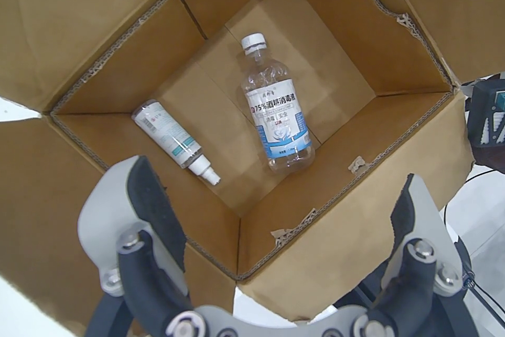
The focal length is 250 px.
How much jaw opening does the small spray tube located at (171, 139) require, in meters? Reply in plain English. The width across the small spray tube located at (171, 139) works out to 0.038m.
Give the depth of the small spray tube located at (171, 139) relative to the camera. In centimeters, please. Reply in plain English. The z-distance from the camera to the small spray tube located at (171, 139) is 32.6cm.
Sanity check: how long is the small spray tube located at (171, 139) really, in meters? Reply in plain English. Physically, the small spray tube located at (171, 139) is about 0.141m in length.
